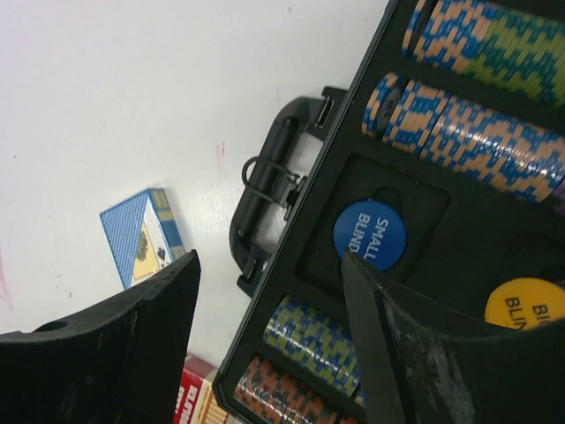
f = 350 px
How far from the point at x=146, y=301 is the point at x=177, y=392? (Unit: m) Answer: 0.045m
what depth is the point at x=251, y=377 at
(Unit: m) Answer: 0.236m
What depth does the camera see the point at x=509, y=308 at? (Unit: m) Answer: 0.206m
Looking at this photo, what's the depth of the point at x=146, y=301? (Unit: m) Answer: 0.093m
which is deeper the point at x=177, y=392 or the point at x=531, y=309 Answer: The point at x=531, y=309
